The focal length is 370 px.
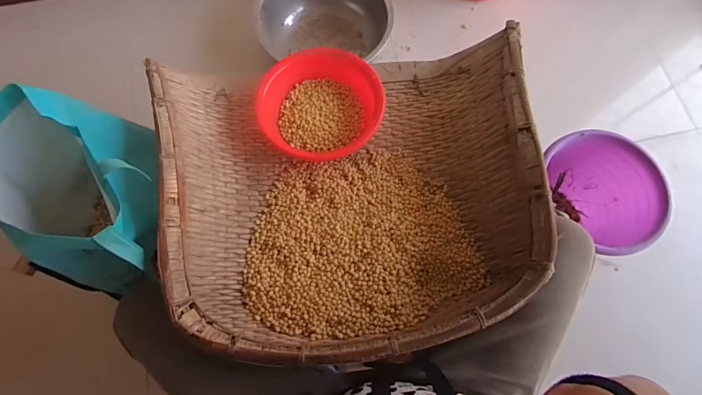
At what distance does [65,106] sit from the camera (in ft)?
1.909

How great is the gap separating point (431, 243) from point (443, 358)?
0.586 ft

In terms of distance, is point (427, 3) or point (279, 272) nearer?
point (279, 272)

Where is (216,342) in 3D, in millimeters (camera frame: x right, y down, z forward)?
(-172, 186, 476)

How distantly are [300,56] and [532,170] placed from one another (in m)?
0.431

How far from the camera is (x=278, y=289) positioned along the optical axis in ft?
1.956

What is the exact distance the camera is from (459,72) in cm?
73.5

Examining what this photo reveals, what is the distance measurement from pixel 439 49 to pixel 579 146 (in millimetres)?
500

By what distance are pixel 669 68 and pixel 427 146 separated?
1385mm

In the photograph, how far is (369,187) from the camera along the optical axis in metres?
0.666

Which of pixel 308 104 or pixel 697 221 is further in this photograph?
pixel 697 221

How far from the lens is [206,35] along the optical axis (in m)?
1.363

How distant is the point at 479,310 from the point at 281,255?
315mm

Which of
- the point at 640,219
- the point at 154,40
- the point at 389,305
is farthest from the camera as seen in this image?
the point at 154,40

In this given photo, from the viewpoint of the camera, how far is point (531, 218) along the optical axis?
0.530 metres

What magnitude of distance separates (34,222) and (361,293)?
1.840ft

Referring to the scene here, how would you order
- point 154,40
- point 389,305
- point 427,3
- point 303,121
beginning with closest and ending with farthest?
point 389,305, point 303,121, point 427,3, point 154,40

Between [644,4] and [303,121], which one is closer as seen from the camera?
[303,121]

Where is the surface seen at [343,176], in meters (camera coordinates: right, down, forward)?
(-0.013, -0.038, 0.677)

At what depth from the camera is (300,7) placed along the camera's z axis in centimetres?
114.7

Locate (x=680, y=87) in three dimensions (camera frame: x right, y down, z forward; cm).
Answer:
(130.0, -43.6, 147.0)

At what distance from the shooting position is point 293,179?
0.679 metres

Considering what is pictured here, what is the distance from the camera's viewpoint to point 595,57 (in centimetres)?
159.1
